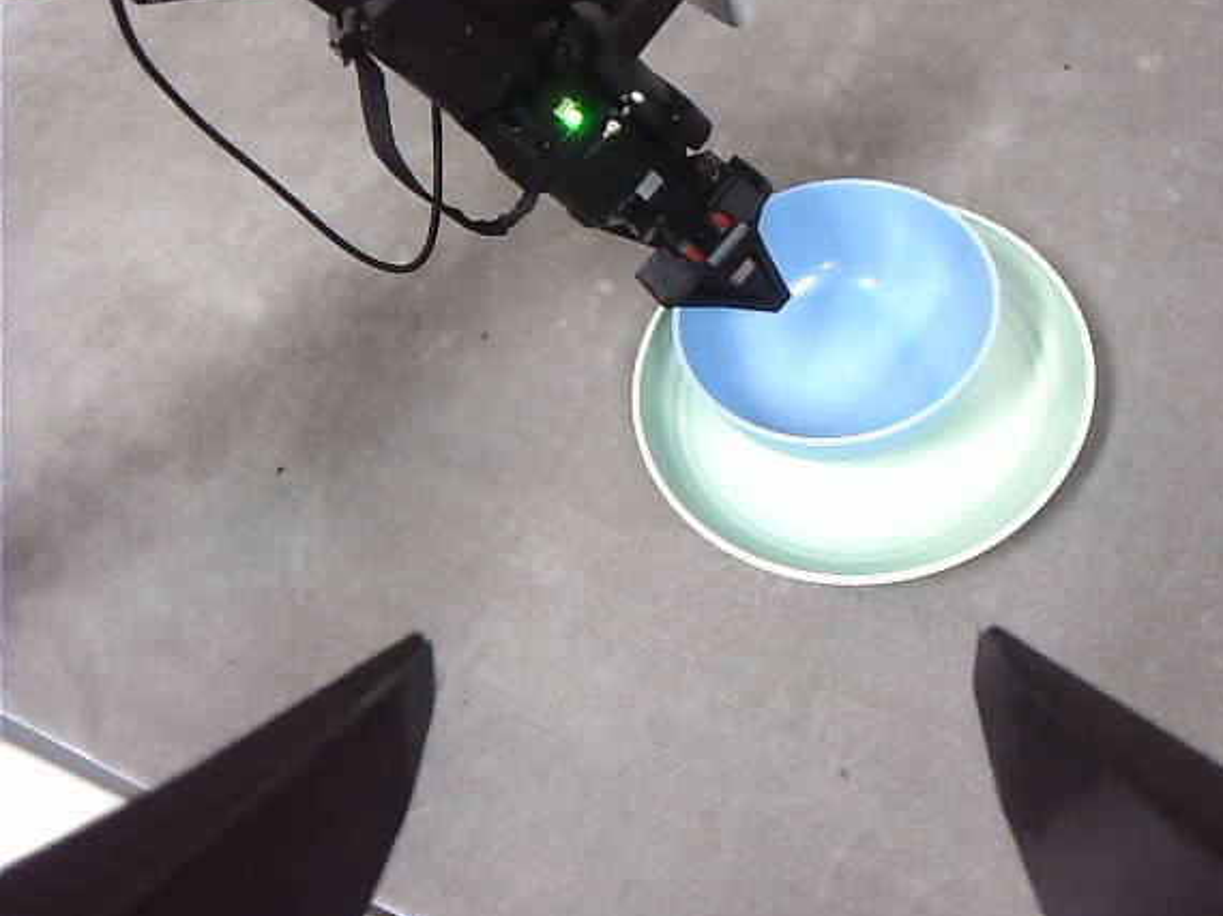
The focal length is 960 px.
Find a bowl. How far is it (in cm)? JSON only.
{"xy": [848, 316], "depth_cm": 47.0}
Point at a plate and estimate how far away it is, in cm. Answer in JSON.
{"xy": [902, 509], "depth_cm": 41.6}
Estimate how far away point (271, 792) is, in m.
0.085
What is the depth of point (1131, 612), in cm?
37.9
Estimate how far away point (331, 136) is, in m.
0.607
